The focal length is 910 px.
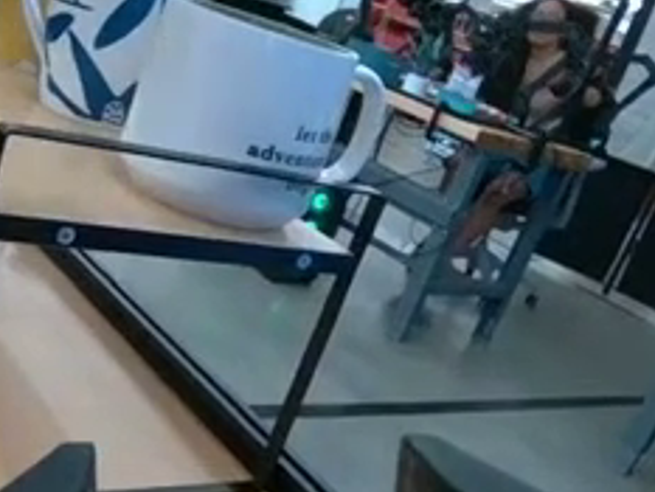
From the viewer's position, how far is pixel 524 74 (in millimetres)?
4103

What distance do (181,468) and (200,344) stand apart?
0.468 ft

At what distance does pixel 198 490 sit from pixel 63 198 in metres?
0.181

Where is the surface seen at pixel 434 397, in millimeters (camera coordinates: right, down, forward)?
(368, 552, 3390)

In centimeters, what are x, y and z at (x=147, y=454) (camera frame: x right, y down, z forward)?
(-9.7, 11.2, 47.7)

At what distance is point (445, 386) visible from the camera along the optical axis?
3538 mm

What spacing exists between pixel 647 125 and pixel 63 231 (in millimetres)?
4978

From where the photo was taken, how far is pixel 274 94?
40.1 cm

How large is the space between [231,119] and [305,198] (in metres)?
0.057

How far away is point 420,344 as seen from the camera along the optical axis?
12.807 feet

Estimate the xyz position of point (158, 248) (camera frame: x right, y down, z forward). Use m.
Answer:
(-0.070, 0.001, 0.373)

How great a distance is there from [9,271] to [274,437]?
0.271 meters

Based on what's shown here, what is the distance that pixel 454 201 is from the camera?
3.944m

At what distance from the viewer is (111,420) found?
497mm

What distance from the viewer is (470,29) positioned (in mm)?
4238

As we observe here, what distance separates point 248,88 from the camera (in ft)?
1.302

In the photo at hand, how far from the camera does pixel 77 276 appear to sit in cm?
66.7
